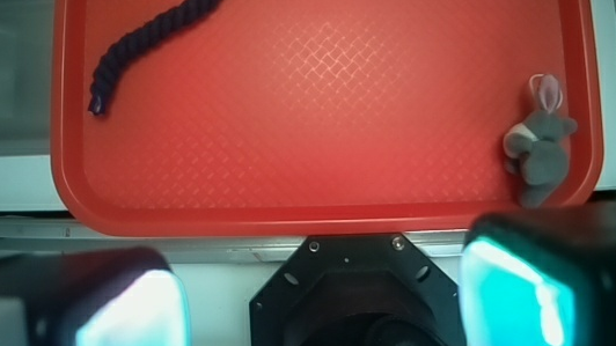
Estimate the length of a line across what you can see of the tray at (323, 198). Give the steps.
Actual span ~ 41.5 cm
Edge pixels: (55, 44), (594, 44)
Span in pixels = 594 - 55 = 539 px
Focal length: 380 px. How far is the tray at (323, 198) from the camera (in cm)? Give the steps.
Depth = focal length * actual span / span in pixels = 380 * 41.5 / 539 = 29.3 cm
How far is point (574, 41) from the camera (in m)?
0.293
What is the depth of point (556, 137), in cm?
28.2
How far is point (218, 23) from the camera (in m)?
0.295
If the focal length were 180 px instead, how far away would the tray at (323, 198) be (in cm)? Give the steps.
Depth = focal length * actual span / span in pixels = 180 * 41.5 / 539 = 13.9 cm
